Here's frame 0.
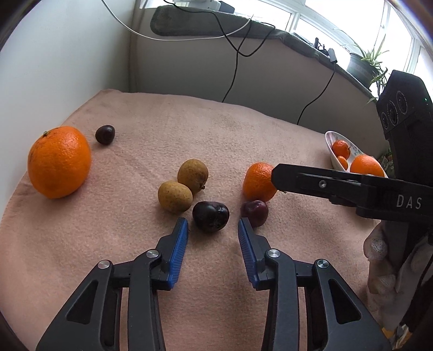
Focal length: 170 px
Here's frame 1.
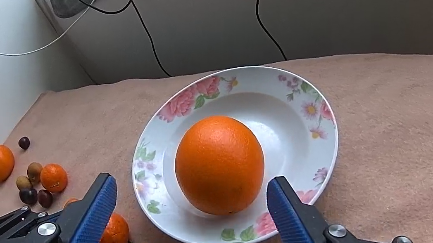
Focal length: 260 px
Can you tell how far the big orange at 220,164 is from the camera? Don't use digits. Sixteen centimetres.
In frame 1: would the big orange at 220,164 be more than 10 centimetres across No.
